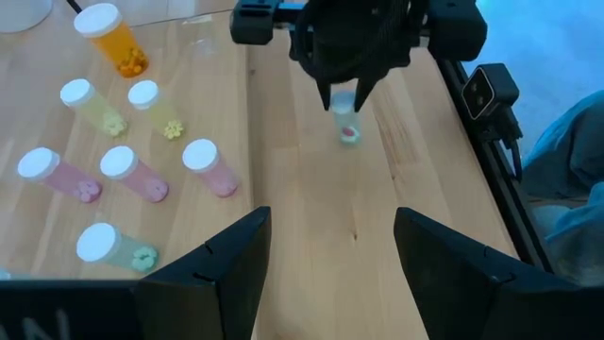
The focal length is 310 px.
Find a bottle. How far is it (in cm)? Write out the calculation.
Location: (80, 97)
Endpoints: (85, 117), (104, 98)
Size in the image = √((104 - 85)² + (117 - 98)²) = 27 px
True size ≈ 2.5 cm
Depth = focal length · true size / size in the image = 310 · 2.5 / 27 = 28.7 cm
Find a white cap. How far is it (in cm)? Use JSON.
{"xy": [39, 163], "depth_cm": 24.1}
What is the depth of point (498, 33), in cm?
151.3
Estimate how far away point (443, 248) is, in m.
0.08
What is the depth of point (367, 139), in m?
0.35
